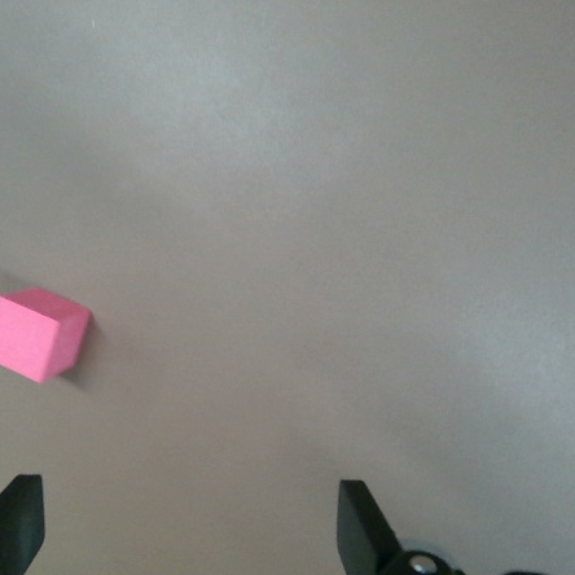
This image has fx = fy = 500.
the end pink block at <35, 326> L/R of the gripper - left
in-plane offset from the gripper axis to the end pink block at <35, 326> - 14.9 cm to the left, 3.0 cm up
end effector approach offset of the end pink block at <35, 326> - 26.3 cm
